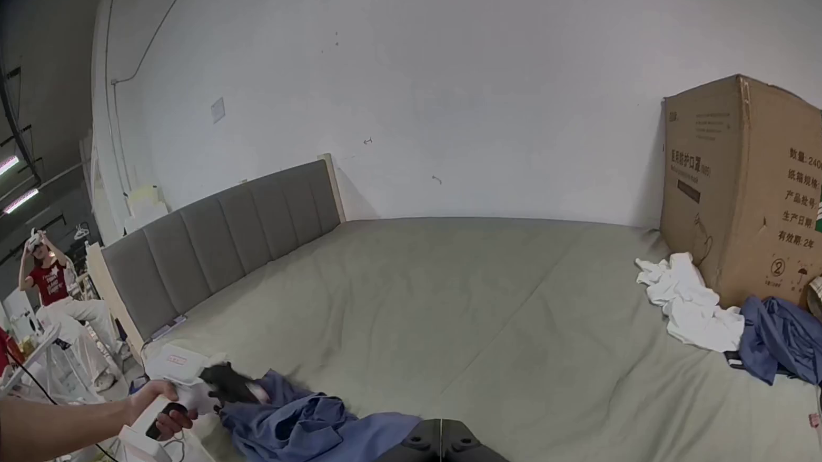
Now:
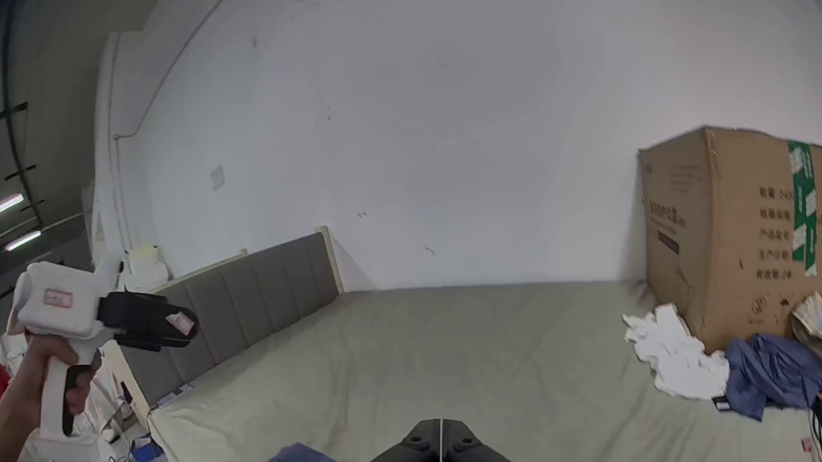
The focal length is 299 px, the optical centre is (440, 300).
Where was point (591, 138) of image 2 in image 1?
[615, 77]
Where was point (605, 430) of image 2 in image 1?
[614, 370]
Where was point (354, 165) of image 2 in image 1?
[361, 91]
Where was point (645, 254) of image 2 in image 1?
[661, 203]
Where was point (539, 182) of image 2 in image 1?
[556, 116]
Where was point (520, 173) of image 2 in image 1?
[536, 106]
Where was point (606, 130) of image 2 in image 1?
[631, 72]
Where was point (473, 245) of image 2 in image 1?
[482, 176]
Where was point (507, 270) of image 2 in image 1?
[516, 204]
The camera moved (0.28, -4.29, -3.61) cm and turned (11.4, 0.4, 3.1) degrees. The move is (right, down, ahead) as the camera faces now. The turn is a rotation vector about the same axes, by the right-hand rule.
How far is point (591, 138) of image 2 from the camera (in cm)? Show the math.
Same point in image 1: (615, 77)
Lens distortion: too large to triangulate
Depth by eye ~ 91.4 cm
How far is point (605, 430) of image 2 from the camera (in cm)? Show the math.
Same point in image 1: (614, 370)
Lens distortion: too large to triangulate
Depth by eye ~ 42.2 cm
